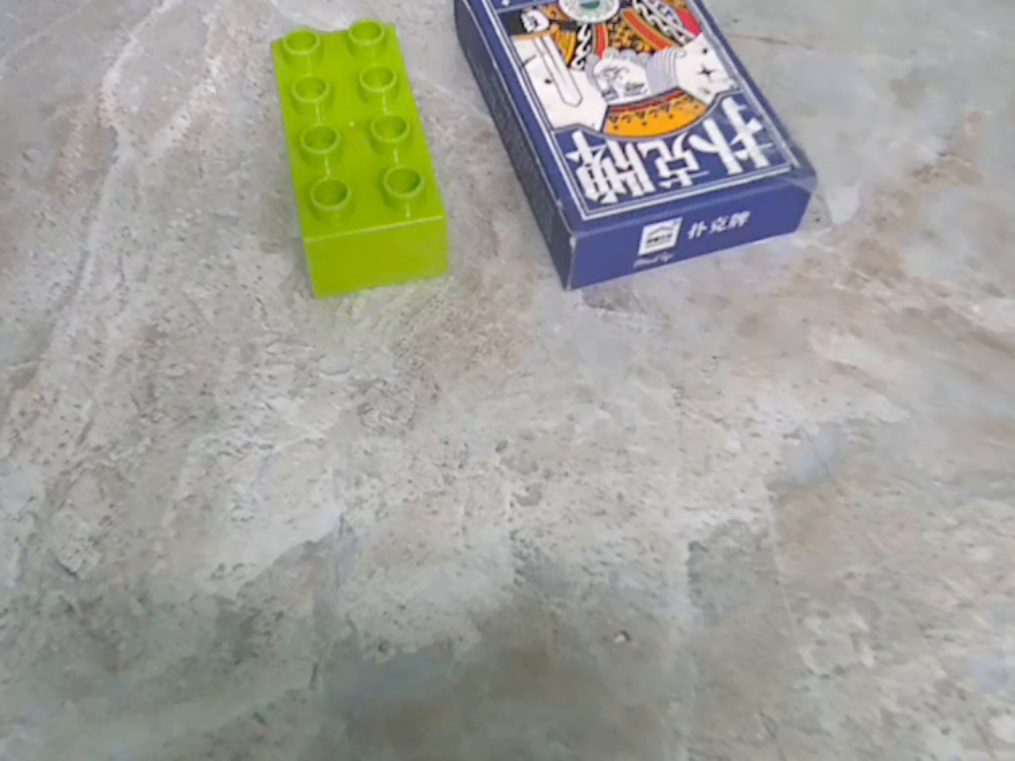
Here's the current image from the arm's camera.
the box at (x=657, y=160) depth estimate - 21cm.
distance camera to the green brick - 20cm.
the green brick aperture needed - 3cm.
